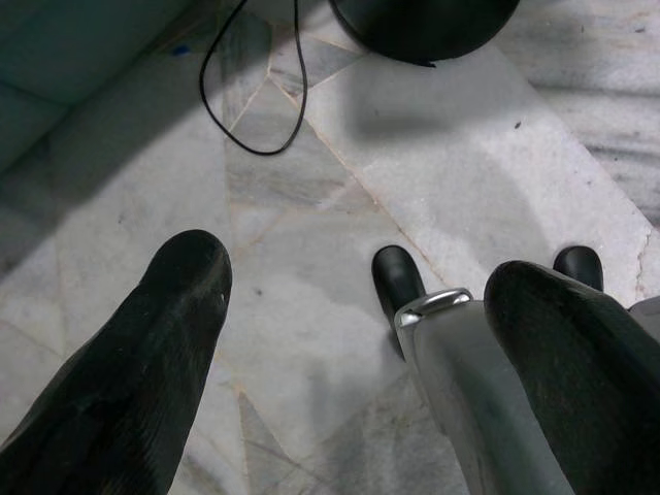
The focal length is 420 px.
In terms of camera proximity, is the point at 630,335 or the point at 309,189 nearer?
the point at 630,335

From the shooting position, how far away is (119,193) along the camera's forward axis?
0.639 meters

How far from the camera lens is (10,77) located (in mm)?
438

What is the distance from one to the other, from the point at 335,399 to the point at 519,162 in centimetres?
44.3

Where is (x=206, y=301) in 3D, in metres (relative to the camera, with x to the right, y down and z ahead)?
(-0.026, 0.011, 0.084)

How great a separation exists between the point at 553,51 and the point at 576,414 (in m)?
0.680

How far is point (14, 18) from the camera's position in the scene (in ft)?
1.215

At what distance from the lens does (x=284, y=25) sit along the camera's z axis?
612mm

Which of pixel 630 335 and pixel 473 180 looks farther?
pixel 473 180

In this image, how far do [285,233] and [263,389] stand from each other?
238 millimetres

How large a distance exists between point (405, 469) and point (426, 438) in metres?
0.057

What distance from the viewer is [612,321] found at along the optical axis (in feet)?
0.216

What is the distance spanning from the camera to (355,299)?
2.048 feet

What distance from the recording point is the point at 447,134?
24.10 inches

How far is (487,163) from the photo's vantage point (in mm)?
611

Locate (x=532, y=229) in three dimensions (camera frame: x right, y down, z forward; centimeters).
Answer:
(28.9, -2.8, 61.1)

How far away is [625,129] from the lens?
0.604 meters

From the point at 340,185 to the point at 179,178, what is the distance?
24.4 cm

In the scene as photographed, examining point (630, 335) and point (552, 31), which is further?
point (552, 31)

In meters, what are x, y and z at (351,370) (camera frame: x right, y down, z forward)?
(0.024, 0.183, 0.625)

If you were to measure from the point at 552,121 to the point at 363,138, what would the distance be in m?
0.276
